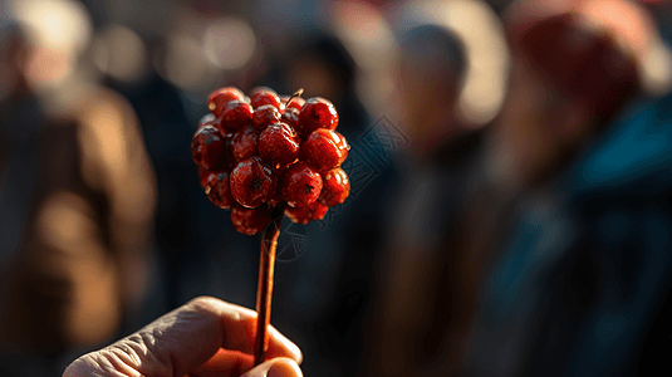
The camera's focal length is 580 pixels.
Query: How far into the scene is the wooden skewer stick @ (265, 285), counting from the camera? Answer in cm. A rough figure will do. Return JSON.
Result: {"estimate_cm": 28}
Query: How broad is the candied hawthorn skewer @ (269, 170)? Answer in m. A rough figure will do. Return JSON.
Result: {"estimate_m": 0.06}
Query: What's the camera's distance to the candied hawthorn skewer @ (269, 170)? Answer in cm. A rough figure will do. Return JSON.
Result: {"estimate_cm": 25}
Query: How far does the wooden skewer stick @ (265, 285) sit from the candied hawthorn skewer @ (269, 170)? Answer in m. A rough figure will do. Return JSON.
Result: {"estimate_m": 0.06}
